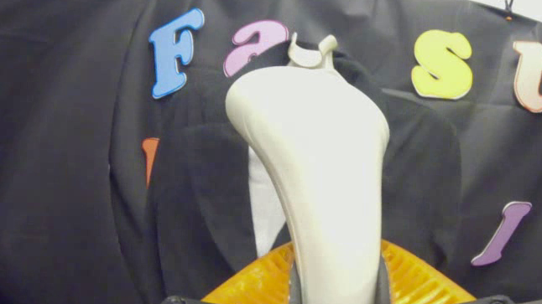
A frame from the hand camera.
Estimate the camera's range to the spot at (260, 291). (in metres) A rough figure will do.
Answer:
0.09 m.
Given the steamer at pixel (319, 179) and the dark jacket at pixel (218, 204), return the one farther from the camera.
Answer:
The dark jacket.
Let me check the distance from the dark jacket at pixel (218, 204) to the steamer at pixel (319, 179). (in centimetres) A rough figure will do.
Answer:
21 cm.
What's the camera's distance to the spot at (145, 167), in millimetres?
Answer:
943 mm.
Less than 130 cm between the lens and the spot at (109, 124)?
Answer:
Yes.
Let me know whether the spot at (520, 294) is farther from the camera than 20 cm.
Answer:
Yes.
